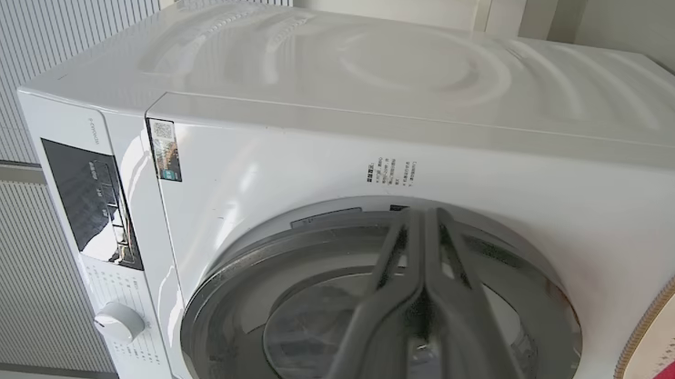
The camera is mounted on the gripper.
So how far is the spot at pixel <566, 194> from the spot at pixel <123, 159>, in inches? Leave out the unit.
16.5
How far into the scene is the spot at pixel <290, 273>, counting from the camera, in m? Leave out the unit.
0.467
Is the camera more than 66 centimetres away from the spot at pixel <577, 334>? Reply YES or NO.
NO
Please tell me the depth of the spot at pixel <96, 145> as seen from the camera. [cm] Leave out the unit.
44.8
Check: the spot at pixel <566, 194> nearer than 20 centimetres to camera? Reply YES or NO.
NO
